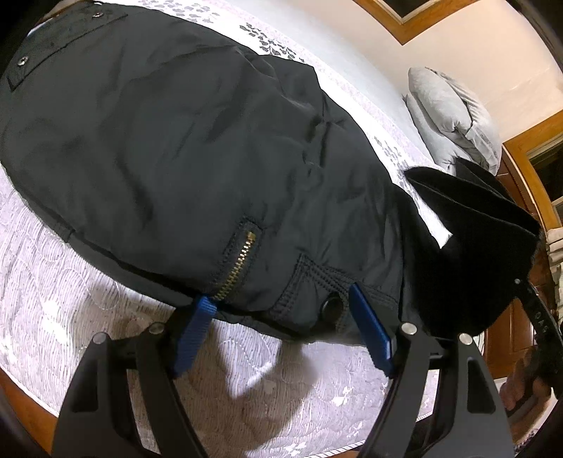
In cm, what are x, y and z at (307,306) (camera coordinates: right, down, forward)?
(1.5, 4.4, 12.4)

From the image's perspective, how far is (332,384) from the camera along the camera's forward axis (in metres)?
0.148

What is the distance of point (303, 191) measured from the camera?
144mm

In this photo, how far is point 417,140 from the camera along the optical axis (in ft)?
2.494

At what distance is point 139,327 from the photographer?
0.090 meters

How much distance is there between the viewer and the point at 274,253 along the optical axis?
0.394ft

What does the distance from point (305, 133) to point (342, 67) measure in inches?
24.95

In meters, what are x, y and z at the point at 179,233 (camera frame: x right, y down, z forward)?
(-0.048, 0.001, 0.094)

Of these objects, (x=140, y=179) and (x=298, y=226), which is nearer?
(x=140, y=179)

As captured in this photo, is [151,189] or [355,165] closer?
[151,189]

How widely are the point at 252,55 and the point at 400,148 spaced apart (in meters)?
0.500

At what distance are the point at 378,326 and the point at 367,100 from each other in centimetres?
65.9

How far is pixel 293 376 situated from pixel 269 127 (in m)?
0.181

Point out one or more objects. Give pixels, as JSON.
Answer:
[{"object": "pale quilted sheet", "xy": [88, 317]}]

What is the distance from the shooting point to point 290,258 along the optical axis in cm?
12.5

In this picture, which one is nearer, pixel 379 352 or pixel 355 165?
pixel 379 352

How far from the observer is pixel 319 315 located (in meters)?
0.127

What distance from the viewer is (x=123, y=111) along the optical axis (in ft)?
0.294
